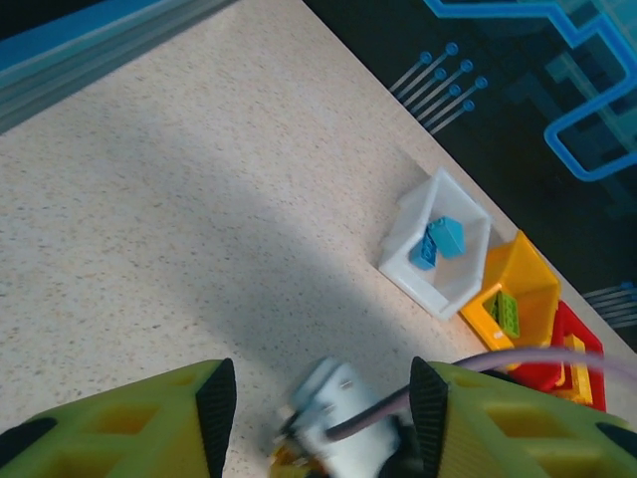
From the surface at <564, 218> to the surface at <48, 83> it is 827 millimetres.
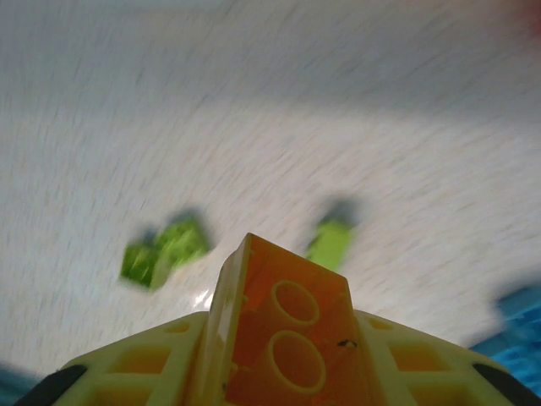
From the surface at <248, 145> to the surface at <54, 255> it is 216 millimetres.
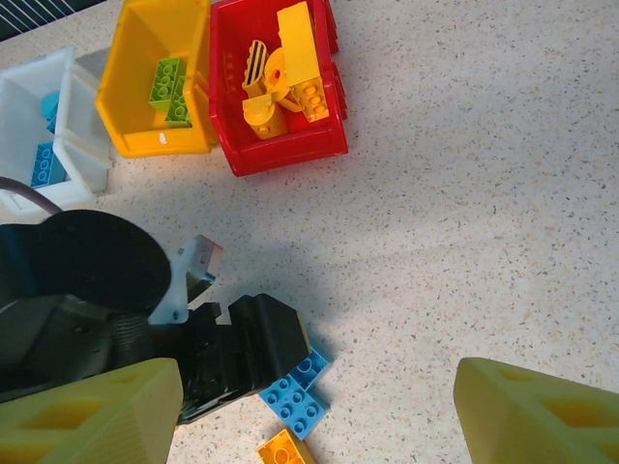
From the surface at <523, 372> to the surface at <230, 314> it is 212 millimetres.
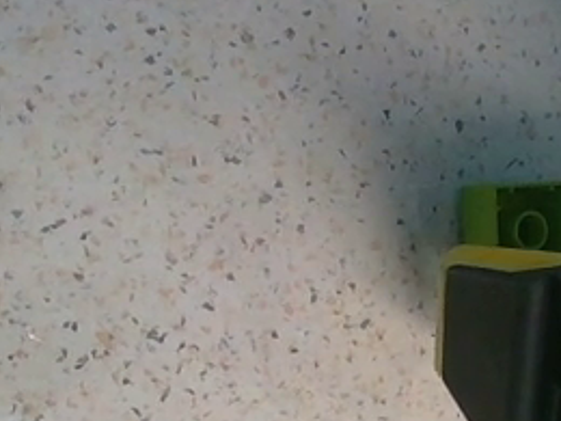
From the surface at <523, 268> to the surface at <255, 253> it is 86 millimetres.
